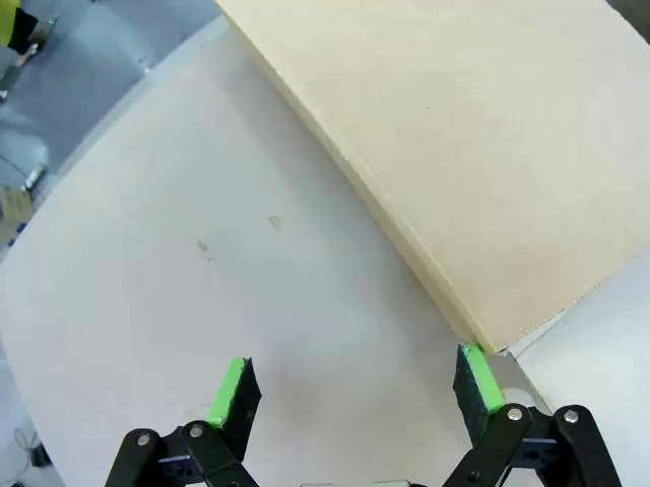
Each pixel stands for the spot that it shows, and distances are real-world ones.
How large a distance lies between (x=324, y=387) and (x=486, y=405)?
15.7 centimetres

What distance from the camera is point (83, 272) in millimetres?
292

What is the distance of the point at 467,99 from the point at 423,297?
137 mm

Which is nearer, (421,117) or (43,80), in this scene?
(421,117)

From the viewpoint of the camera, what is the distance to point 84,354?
11.12 inches

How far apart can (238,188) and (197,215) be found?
39mm

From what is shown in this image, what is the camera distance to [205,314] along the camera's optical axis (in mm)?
261

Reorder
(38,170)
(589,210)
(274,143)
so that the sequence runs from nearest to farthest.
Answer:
(589,210) < (274,143) < (38,170)

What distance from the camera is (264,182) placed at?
0.264 metres

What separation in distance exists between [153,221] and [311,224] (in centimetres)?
13.4

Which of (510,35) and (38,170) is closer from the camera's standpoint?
(510,35)

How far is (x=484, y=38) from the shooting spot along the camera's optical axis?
12.8cm

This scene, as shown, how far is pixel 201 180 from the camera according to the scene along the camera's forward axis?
0.276 m

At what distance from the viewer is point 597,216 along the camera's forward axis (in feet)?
0.388

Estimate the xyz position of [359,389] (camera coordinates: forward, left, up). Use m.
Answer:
(0.233, -0.023, -0.093)

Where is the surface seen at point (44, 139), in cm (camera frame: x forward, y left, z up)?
(159.1, 158.7, 61.9)

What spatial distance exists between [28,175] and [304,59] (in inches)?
87.28

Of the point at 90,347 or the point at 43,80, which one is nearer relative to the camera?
the point at 90,347

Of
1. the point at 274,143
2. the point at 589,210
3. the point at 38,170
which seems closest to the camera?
the point at 589,210

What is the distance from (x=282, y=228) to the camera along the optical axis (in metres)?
0.257

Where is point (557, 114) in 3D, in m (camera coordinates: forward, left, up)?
(0.121, -0.093, 0.054)

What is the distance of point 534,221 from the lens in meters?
0.120

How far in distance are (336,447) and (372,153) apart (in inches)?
7.75
